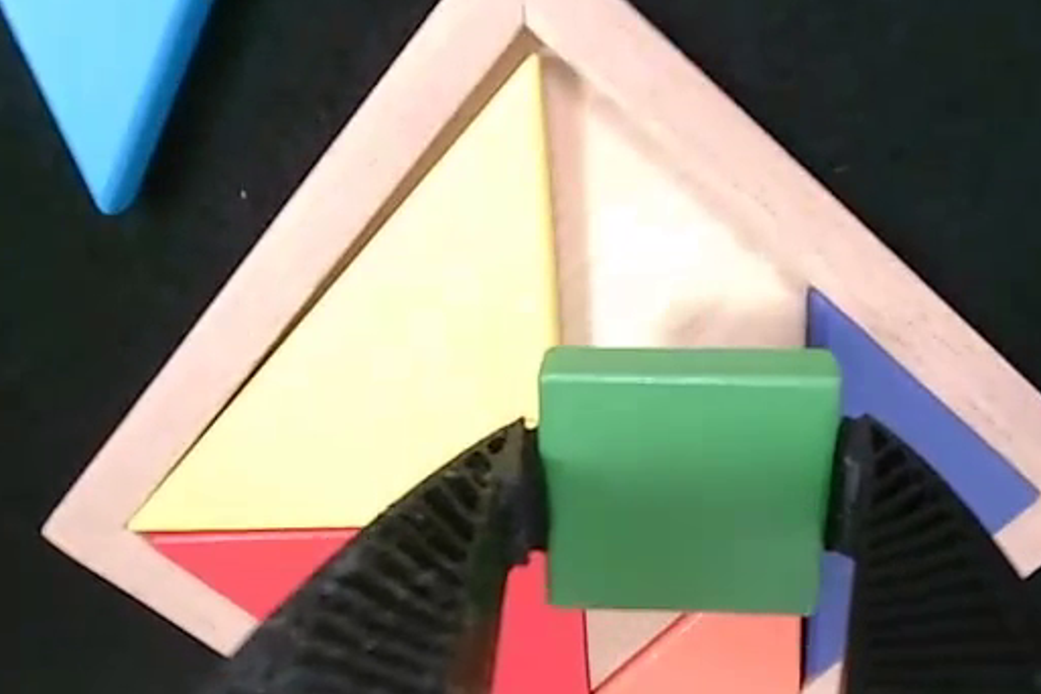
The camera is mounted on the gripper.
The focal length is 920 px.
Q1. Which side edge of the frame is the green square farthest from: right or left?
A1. Left

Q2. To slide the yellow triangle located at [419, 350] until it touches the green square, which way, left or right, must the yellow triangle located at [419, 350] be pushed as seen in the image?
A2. Right

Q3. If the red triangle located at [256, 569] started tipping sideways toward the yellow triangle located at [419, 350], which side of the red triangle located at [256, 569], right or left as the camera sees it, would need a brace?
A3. Right

